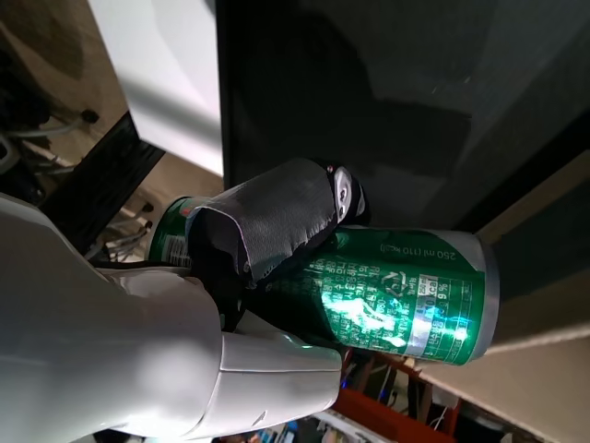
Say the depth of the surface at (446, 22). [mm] That's 149mm.
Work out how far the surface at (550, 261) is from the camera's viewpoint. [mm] It's roughly 153mm from the lens.
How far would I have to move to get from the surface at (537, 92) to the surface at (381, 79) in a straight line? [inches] About 2.7in apart.
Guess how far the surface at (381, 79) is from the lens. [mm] 184mm, roughly.
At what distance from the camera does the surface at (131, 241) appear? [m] The depth is 3.206m.
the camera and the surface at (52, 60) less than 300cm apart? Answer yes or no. yes
